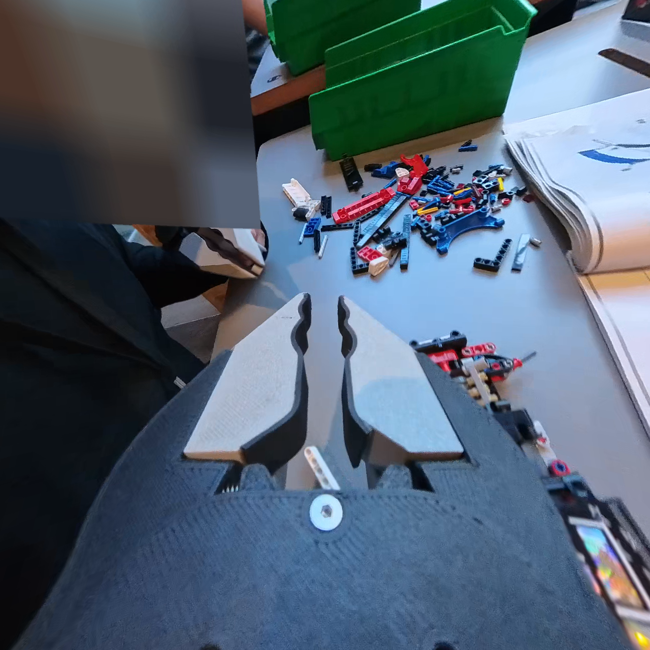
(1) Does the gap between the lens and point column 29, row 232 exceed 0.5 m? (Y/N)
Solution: N.
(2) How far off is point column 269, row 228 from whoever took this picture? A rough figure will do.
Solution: 43 cm.
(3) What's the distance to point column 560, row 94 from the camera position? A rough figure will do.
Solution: 38 cm.
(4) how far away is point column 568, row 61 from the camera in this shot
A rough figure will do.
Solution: 42 cm.
